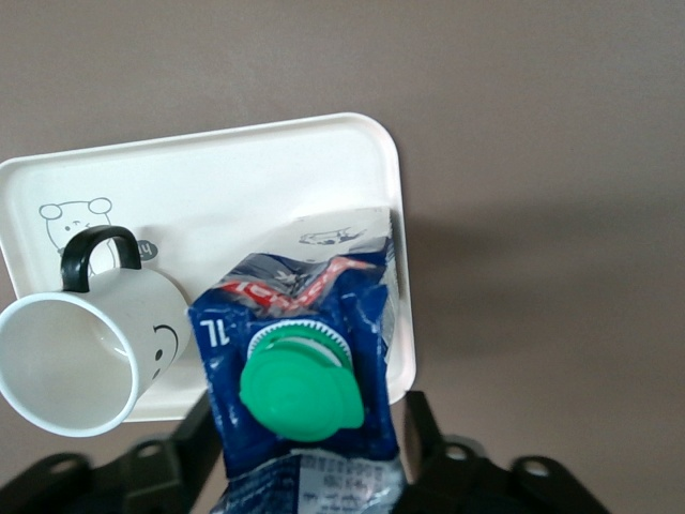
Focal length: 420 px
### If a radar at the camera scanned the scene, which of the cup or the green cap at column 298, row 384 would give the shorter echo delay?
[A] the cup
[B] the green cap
B

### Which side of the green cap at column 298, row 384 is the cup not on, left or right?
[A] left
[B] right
B

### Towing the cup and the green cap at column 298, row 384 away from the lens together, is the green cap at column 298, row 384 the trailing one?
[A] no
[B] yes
B

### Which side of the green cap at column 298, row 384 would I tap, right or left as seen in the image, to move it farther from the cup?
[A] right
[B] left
B

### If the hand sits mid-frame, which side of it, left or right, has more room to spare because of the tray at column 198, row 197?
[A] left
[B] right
B

